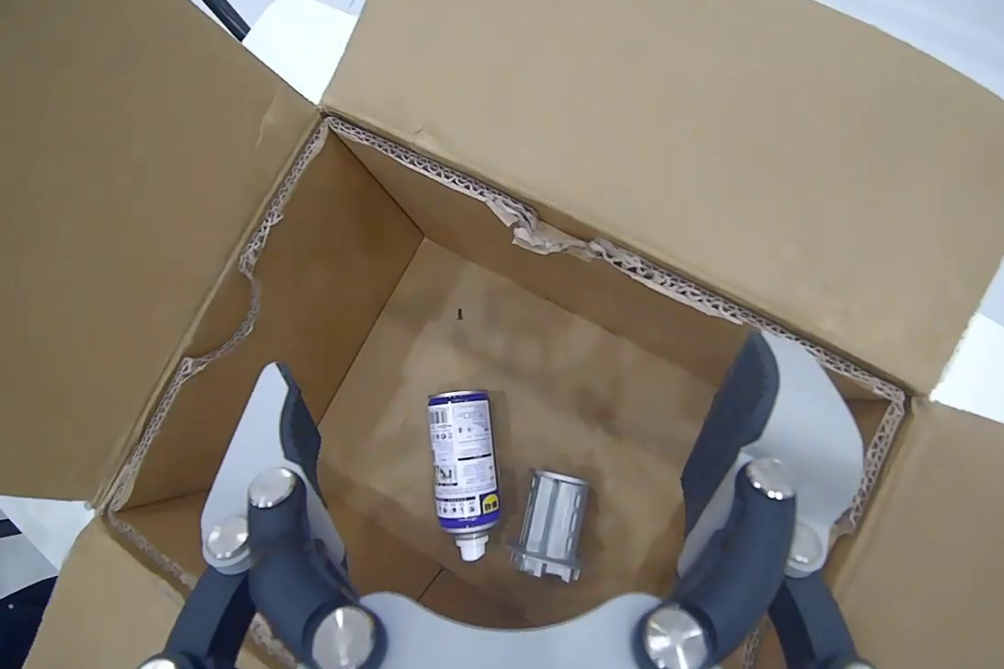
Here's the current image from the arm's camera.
Measured along its longest side, the spray can at [463, 468] is about 11.4 cm.
The spray can at [463, 468] is approximately 4.4 cm in width.
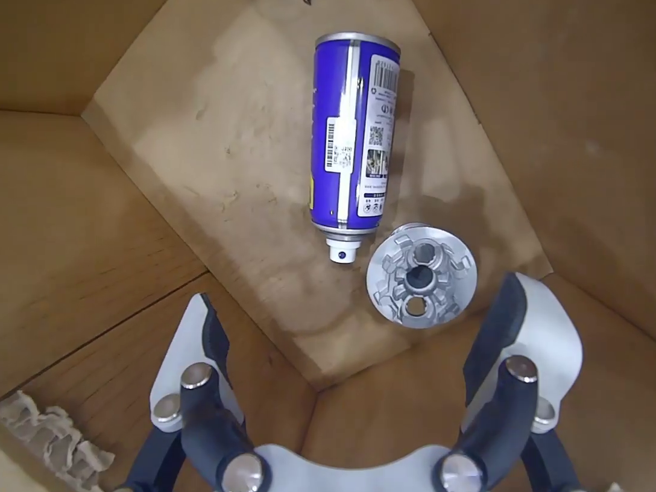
Measured along its longest side, the blue spray can at [353, 146] is about 12.1 cm.
The blue spray can at [353, 146] is approximately 4.4 cm in width.
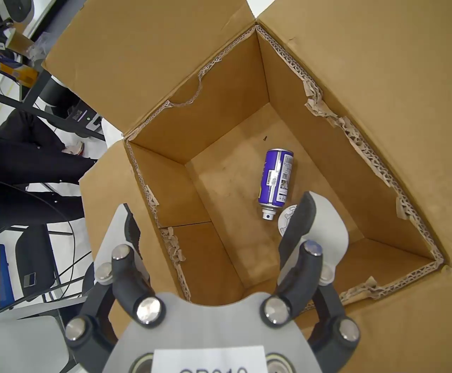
Measured along its longest side, the purple spray can at [275, 176] is about 11.8 cm.
The purple spray can at [275, 176] is approximately 4.4 cm in width.
